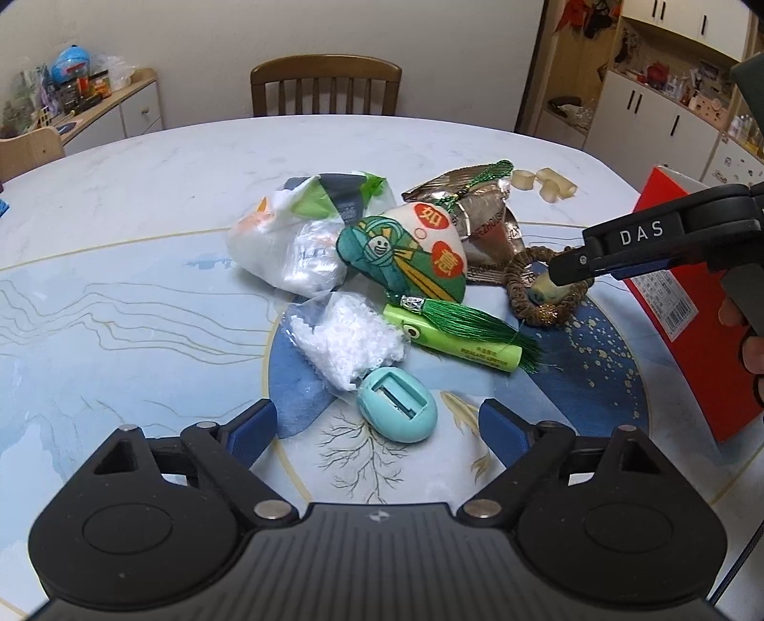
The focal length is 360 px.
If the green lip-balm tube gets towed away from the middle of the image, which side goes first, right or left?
right
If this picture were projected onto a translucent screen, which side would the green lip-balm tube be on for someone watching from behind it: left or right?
left
